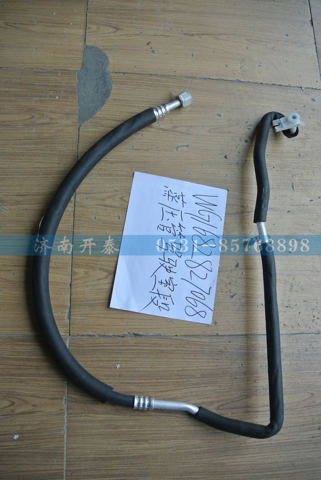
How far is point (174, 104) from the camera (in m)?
0.855
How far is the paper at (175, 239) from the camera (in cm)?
81.8
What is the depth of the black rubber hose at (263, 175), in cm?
85.6
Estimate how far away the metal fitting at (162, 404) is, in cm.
72.6
